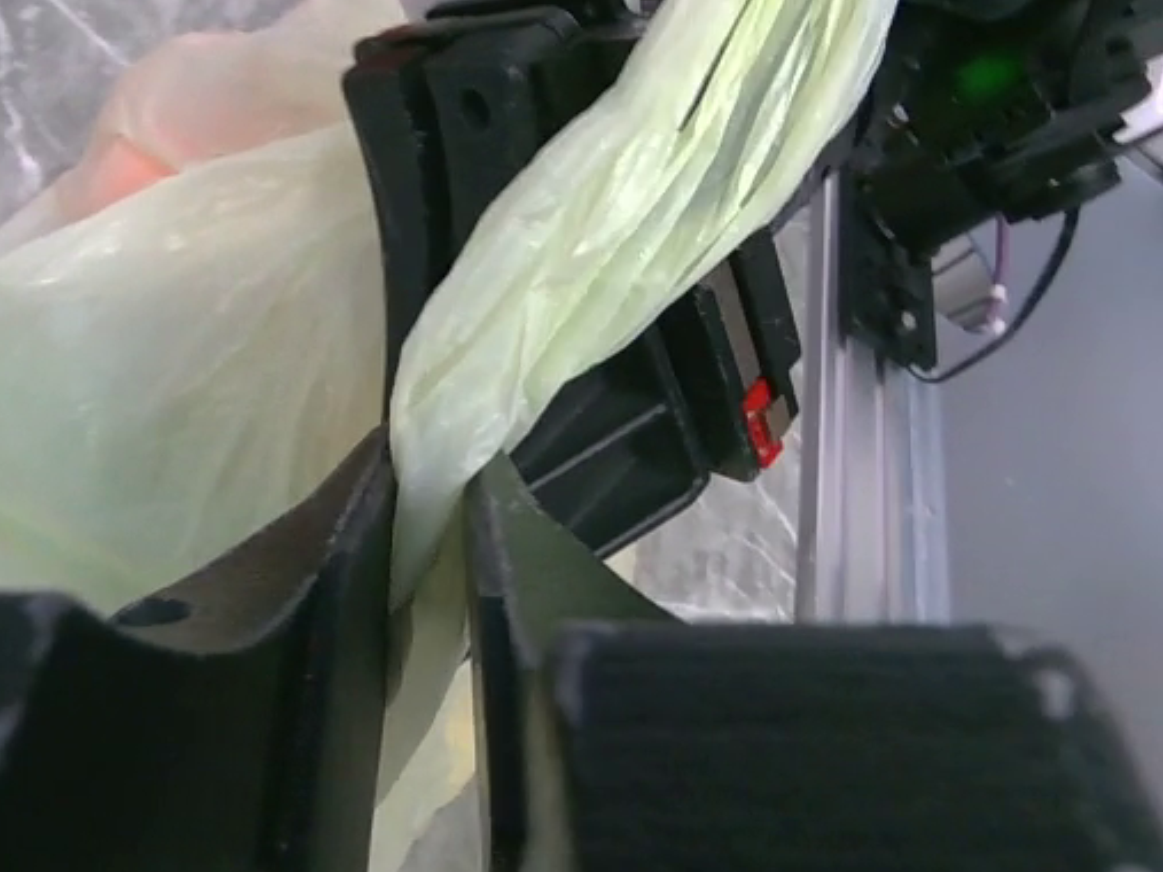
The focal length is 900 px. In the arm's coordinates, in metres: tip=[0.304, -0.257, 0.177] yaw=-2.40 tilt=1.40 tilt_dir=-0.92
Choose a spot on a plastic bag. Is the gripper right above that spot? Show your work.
Plastic bag: pixel (657, 180)
Where the gripper would land: (433, 452)
Offset right in the image ≈ 0.012 m
Offset up in the image ≈ 0.026 m
Image right, in the arm's axes = (cos(yaw), sin(yaw)) = (cos(-2.40), sin(-2.40)) = (-0.737, -0.675)
Image up, in the arm's axes = (-sin(yaw), cos(yaw)) = (0.675, -0.737)
Move = offset right × image right + offset up × image up = 0.012 × (-0.737, -0.675) + 0.026 × (0.675, -0.737) = (0.009, -0.027) m
New position = tip + move = (0.304, -0.257) + (0.009, -0.027) = (0.313, -0.284) m
Distance to move = √(0.009² + (-0.027)²) = 0.028 m
Lined up (within 0.02 m)? 0.028 ≥ 0.02, so no
